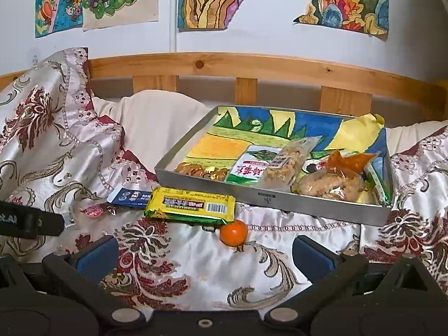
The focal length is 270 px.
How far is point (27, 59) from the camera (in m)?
0.77
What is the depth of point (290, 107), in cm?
56.2
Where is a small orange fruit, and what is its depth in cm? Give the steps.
Location: (233, 233)
Opposite edges: (221, 239), (247, 228)
Size in the image = sqrt((247 - 221)^2 + (239 - 228)^2) = 28 px
True size: about 3.4 cm
Depth = focal length * true size / size in the image = 270 * 3.4 / 28 = 32.8 cm
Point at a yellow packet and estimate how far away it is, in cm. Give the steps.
Location: (171, 204)
Opposite edges: (149, 201), (234, 212)
Size in the image = sqrt((234 - 149)^2 + (212 - 201)^2) = 86 px
True size: about 10.7 cm
Depth = focal length * true size / size in the image = 270 * 10.7 / 86 = 33.6 cm
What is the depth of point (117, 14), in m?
0.62
